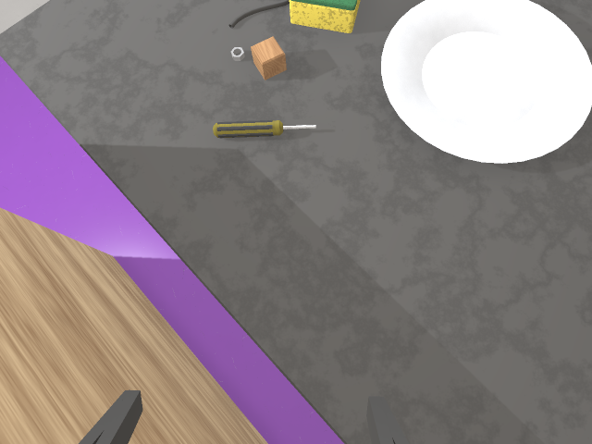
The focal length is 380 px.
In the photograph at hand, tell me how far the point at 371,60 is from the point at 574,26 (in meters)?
0.226

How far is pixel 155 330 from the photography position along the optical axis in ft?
2.648

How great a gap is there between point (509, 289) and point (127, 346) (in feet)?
1.844

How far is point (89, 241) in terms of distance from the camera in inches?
39.46

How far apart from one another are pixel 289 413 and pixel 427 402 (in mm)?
631

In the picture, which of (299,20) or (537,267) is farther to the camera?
(299,20)

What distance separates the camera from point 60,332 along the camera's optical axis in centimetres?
48.4

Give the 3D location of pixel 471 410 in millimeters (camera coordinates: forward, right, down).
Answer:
(309, 142, 153)

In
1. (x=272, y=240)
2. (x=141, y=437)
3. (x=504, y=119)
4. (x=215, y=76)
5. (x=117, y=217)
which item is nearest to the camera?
(x=272, y=240)

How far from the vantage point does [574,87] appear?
37.9 centimetres

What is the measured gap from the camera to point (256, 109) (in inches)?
15.80

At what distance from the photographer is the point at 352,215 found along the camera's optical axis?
0.362 m

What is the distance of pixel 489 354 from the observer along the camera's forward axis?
1.054ft

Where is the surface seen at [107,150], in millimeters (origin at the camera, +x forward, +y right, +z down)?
(394, -194, -74)

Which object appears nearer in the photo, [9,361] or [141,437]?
[9,361]

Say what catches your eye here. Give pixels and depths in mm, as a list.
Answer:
- screwdriver (252, 129): 378 mm
- cube (268, 57): 388 mm
- plate (487, 78): 397 mm
- nut (237, 51): 421 mm

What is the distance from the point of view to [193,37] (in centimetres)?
43.3

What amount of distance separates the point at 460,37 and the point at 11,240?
664 mm
